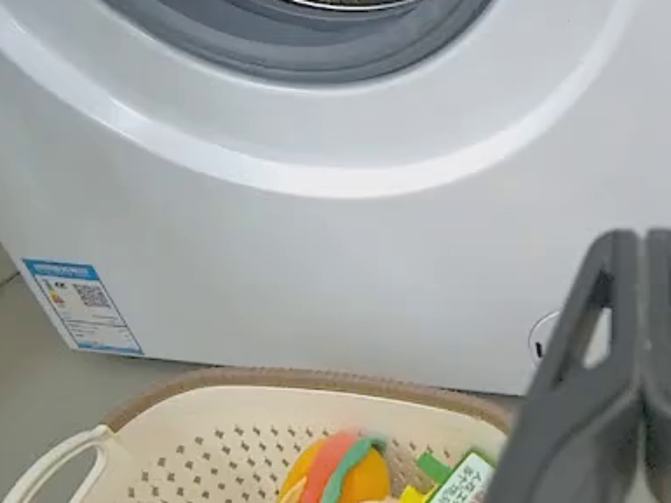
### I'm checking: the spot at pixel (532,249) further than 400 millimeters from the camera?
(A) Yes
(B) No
A

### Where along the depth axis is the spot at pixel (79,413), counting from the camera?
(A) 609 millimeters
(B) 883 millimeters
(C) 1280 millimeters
B

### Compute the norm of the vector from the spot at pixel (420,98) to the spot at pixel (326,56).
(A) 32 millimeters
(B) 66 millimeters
B

